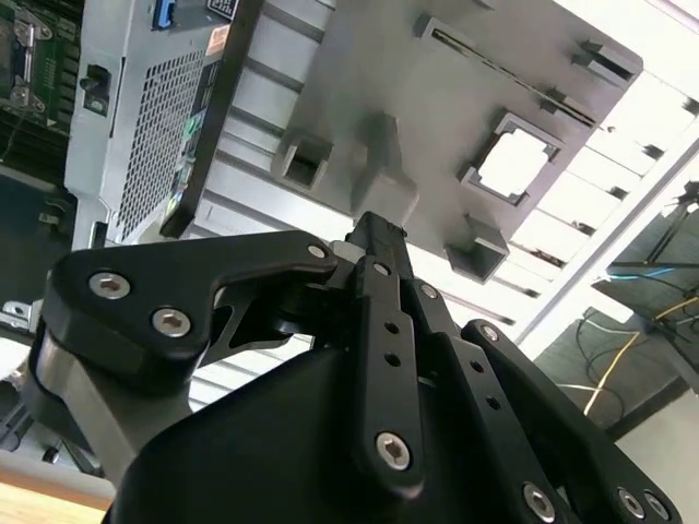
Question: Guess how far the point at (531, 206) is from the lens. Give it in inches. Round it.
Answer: The point at (531, 206) sits about 15 in away.

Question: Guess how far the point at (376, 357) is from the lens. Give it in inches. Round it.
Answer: The point at (376, 357) sits about 3 in away.

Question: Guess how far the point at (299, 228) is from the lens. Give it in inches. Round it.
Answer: The point at (299, 228) sits about 16 in away.

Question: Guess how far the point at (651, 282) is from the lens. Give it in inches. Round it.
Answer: The point at (651, 282) sits about 53 in away.

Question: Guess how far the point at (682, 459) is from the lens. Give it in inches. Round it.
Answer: The point at (682, 459) sits about 60 in away.

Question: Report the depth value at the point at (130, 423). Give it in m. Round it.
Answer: Looks like 0.06 m.

